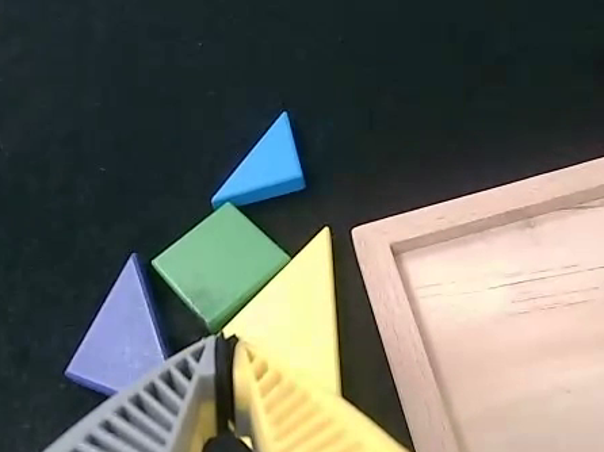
Scanning the photo from right to left, which object comes up first: the green square or the purple triangle at (122,334)?
the green square

If a scanner bar swept this photo starting at its right side, which would it pass over sooner, the blue triangle at (264,168) or the purple triangle at (122,334)?
the blue triangle

If your eyes travel down the frame, which of the blue triangle at (264,168) or the green square is the final one they meet?
the green square

